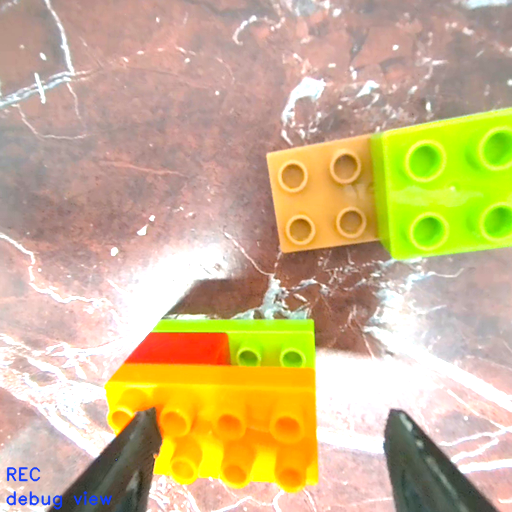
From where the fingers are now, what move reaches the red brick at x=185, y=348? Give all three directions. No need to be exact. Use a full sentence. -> The arm brings its fingertips to the red brick at x=185, y=348 by translating the gripper 3 cm left, 1 cm up and 2 cm forward.
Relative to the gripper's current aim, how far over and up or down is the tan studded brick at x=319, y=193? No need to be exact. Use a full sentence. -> Aiming the tool tip at the tan studded brick at x=319, y=193 without moving forward requires 2 cm right and 5 cm up.
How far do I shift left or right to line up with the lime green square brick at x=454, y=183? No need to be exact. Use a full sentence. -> The lateral move that lines the hand up with the lime green square brick at x=454, y=183 is 5 cm right.
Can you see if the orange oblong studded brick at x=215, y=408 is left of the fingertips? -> yes
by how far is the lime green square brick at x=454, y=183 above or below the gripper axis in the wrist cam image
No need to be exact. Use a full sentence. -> The TCP, moving up or down in the tool frame to center on the lime green square brick at x=454, y=183, needs to go 6 cm up.
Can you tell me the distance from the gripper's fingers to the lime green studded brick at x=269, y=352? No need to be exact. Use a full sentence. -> The distance from the fingertips to the lime green studded brick at x=269, y=352 is 3 cm.
